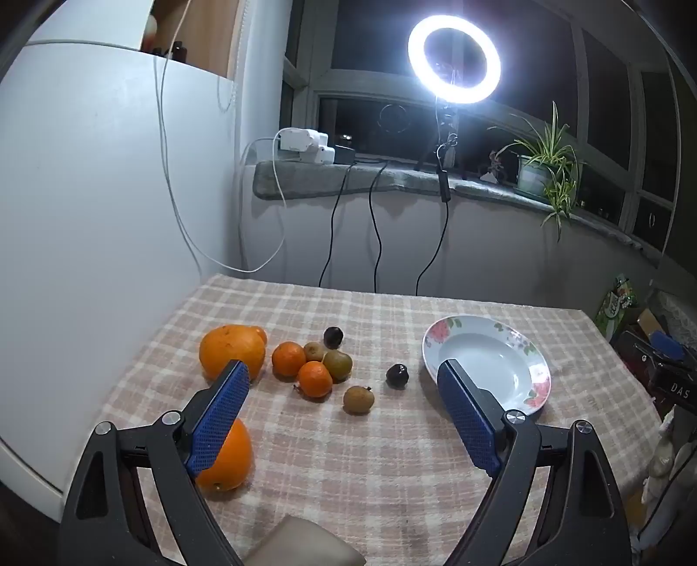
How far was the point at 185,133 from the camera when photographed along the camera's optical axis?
12.61 inches

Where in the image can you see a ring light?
(455, 58)

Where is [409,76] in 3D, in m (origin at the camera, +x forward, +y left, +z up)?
(0.951, -0.313, 1.015)

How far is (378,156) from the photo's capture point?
48.45 inches

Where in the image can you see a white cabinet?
(87, 196)

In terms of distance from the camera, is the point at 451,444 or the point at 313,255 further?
the point at 313,255

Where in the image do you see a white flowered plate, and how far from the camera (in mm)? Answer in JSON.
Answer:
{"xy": [488, 352], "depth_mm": 327}

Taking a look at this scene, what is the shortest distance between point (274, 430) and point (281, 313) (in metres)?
0.196

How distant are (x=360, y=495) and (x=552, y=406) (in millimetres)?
264

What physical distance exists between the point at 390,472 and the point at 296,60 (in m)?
1.443

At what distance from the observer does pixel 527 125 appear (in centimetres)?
97.5

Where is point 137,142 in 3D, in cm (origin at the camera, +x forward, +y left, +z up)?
(22.4, 26.1, 18.6)

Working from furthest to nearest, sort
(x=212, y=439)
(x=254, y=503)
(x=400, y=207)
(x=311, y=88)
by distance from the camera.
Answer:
(x=311, y=88) → (x=400, y=207) → (x=254, y=503) → (x=212, y=439)

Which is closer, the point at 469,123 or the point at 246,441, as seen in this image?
the point at 246,441

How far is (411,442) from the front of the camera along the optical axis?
221 mm

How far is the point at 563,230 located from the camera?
53.9 centimetres

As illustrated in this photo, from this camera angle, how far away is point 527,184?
1.864ft

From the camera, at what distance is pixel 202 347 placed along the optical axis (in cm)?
25.2

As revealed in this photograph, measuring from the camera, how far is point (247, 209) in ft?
1.906

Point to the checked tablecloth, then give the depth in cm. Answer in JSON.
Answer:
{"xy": [348, 457], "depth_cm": 20.6}

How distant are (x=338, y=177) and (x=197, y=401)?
532 mm
